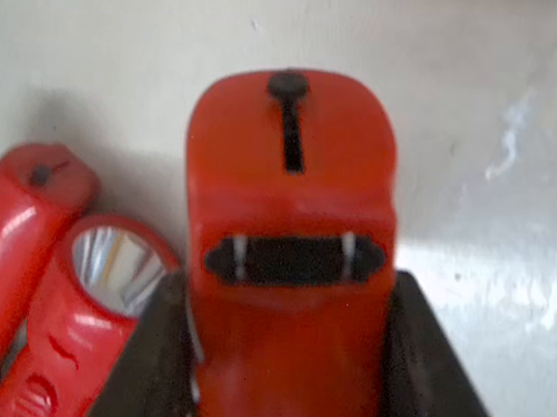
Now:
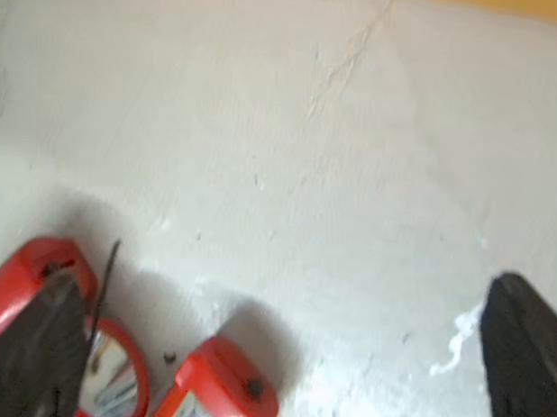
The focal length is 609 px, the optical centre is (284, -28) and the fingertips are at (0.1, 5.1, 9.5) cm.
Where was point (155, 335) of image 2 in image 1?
[172, 216]
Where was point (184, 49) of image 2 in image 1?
out of view
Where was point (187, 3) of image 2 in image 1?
out of view
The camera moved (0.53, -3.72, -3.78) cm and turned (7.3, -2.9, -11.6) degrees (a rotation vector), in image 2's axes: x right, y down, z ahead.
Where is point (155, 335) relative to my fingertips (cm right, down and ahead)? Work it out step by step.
Match in image 1: (172, 216)
Lens distortion: small, but non-square pixels can throw off triangulation
Depth ≈ 25.4 cm
Right of the camera ≈ -5.4 cm
Down from the camera ≈ 14.2 cm
Offset = (right, down, depth) - fingertips = (-5.4, 14.2, 25.4) - (0.1, 5.1, 9.5) = (-5.5, 9.1, 15.9) cm
Between the fingers? no
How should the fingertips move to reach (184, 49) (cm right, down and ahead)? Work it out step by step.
Match in image 1: out of view, so can't triangulate
Depth ≈ 26.9 cm
Right of the camera ≈ -4.4 cm
Down from the camera ≈ 3.2 cm
Offset = (right, down, depth) - fingertips = (-4.4, 3.2, 26.9) - (0.1, 5.1, 9.5) = (-4.5, -1.9, 17.4) cm
Between the fingers? no
